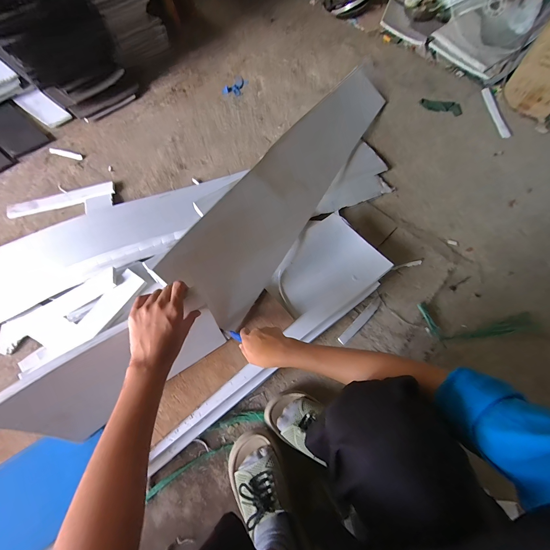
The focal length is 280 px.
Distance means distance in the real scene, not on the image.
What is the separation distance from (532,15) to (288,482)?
1.914m

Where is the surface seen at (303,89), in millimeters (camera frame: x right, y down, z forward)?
(115, -735, 1097)

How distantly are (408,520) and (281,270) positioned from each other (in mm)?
505

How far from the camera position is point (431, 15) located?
1211 mm

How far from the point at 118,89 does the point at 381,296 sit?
112.8 cm

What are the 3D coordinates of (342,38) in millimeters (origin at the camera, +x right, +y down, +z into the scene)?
(312, -1102, 1284)

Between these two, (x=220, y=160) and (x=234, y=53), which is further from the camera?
(x=234, y=53)

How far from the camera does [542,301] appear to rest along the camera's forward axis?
0.759 meters

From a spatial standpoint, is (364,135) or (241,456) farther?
(364,135)

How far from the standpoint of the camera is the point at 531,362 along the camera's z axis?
72.2cm

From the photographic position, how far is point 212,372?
56.5 cm

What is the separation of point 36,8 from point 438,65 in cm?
145.1

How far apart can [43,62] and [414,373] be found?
4.061 feet

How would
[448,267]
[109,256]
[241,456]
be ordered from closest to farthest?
[241,456] < [109,256] < [448,267]

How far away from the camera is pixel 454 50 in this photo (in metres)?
1.179

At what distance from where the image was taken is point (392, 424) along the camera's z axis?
0.800 feet

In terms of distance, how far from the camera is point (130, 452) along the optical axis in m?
0.261

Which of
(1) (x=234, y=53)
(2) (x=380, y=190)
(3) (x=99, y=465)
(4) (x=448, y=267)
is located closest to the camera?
(3) (x=99, y=465)

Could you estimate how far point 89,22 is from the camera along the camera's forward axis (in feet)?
2.799

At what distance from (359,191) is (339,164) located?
10.7cm

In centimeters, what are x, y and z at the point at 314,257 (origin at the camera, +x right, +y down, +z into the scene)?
(10.1, -4.4, 69.8)

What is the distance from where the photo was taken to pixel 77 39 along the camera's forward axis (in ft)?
2.772

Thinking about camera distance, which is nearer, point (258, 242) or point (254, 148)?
point (258, 242)
